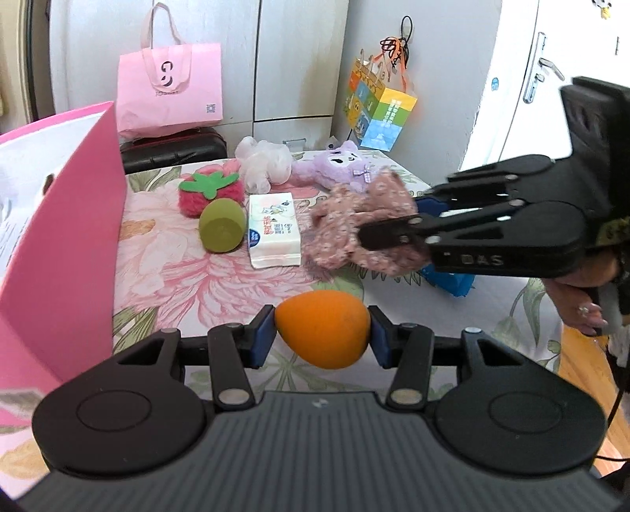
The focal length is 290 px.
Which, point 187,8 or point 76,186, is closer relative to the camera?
point 76,186

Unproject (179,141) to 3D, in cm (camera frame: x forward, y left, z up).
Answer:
(74.1, 39.7, 29.0)

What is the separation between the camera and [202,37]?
703 millimetres

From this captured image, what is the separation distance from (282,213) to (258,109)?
0.862m

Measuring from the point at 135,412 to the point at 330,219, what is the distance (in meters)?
0.189

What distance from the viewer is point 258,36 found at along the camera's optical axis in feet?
2.588

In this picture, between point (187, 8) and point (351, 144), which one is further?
point (187, 8)

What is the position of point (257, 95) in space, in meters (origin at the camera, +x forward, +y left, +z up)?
(0.930, 0.212, 0.520)

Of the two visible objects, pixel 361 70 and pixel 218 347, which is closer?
pixel 218 347

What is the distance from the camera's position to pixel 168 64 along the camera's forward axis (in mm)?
642

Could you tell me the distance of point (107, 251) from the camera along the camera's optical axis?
0.189m

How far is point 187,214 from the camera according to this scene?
0.898 feet

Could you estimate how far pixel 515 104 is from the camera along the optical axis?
1.887ft

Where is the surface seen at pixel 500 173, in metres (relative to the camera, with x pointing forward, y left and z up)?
(0.175, -0.129, 0.049)

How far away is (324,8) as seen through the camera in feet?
2.669

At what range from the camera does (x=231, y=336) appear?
0.095 metres

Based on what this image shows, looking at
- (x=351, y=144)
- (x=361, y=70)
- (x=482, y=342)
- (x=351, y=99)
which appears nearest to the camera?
(x=482, y=342)

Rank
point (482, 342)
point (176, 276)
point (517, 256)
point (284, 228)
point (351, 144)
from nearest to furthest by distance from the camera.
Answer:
point (482, 342) < point (517, 256) < point (176, 276) < point (284, 228) < point (351, 144)

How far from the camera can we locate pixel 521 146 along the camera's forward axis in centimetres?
67.7

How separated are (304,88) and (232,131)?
31.9 centimetres

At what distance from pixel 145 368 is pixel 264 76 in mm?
1043

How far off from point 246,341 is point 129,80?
86.0cm

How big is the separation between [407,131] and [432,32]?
31.3 cm
